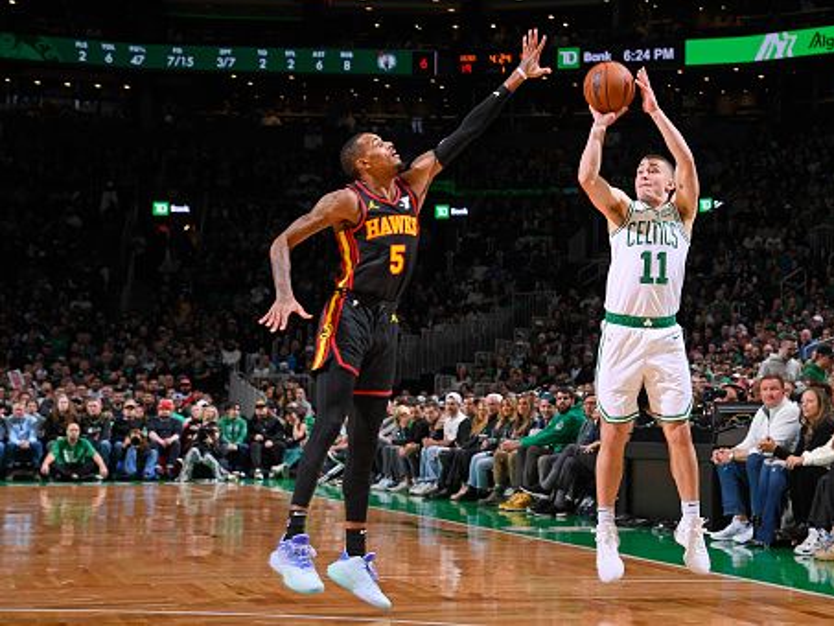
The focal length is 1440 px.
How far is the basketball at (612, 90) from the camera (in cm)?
747.7
